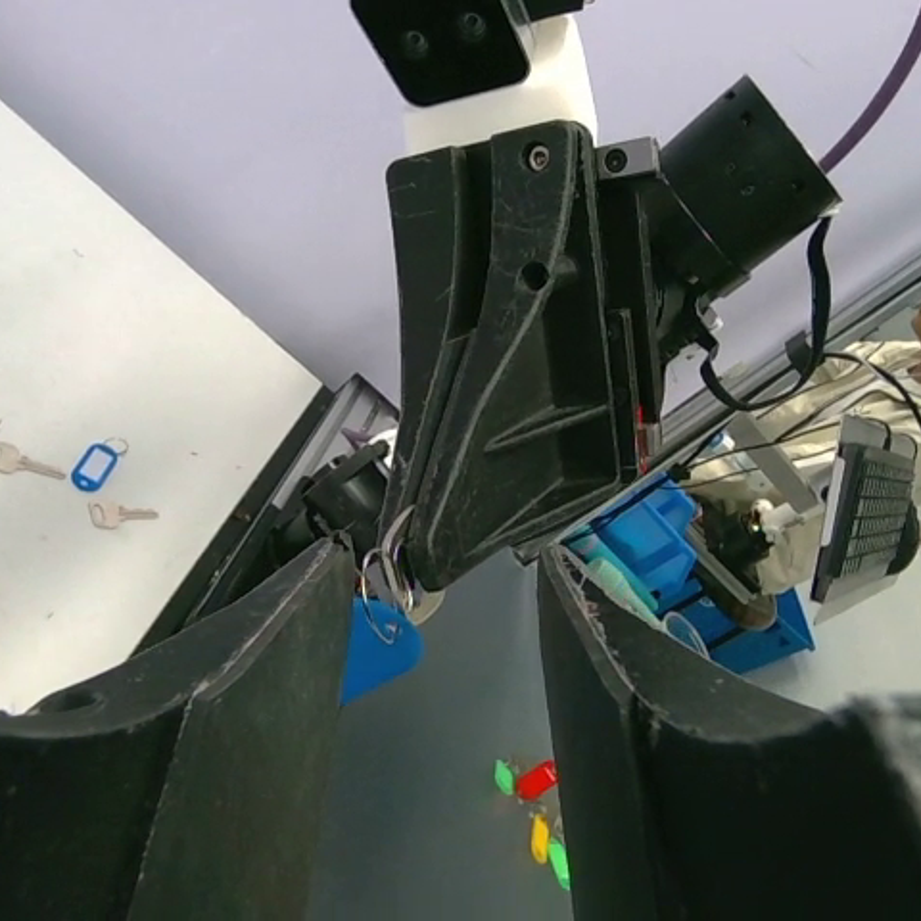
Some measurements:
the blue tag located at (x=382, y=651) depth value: 6 in
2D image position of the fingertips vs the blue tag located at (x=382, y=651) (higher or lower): Higher
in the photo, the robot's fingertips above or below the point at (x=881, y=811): Above
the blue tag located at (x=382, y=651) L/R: Left
